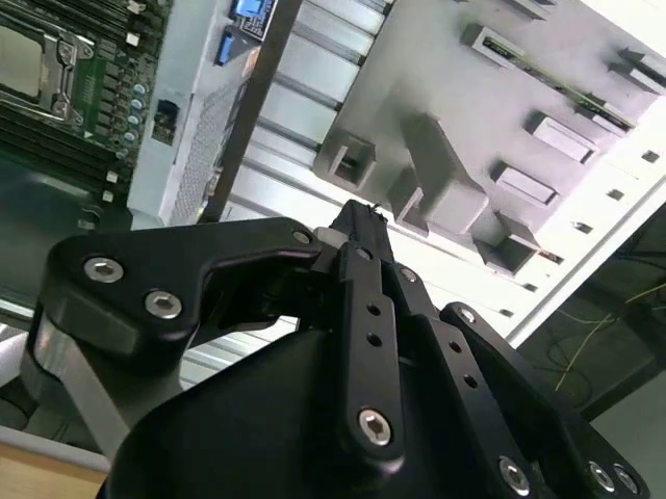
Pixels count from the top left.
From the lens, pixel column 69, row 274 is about 6.8 cm away.
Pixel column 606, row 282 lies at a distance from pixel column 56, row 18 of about 156.5 cm.
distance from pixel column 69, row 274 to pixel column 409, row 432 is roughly 6.5 cm
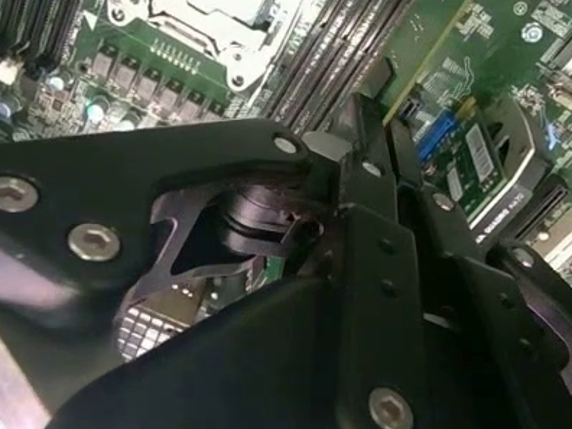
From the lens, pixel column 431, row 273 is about 10.8 cm away.
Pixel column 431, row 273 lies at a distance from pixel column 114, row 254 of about 6.0 cm.
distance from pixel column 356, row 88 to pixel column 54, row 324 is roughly 19.2 cm
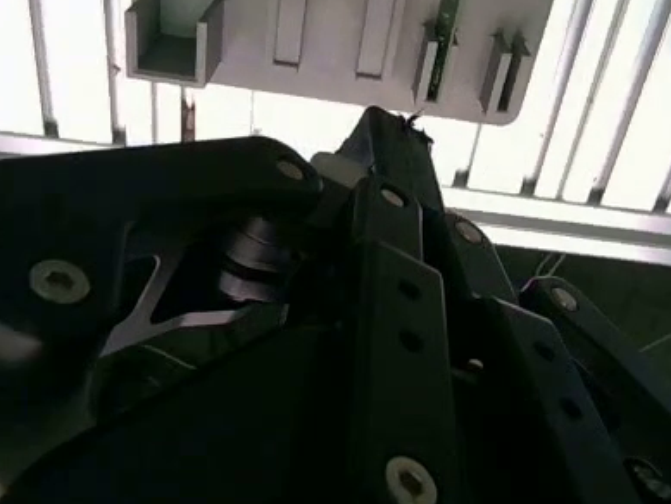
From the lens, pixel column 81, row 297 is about 7.3 cm away.
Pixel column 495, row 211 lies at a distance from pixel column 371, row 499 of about 36.3 cm.
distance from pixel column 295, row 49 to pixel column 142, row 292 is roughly 26.1 cm
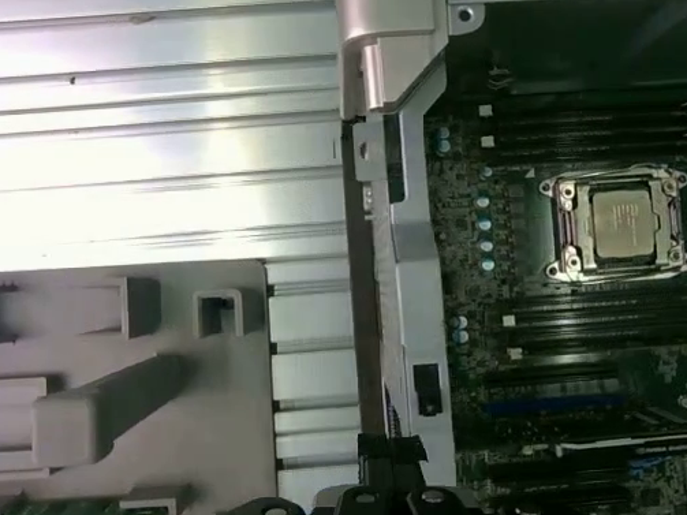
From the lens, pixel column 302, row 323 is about 37.4 cm away.
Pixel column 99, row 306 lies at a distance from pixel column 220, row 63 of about 18.7 cm.
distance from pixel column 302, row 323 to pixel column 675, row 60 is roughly 28.7 cm
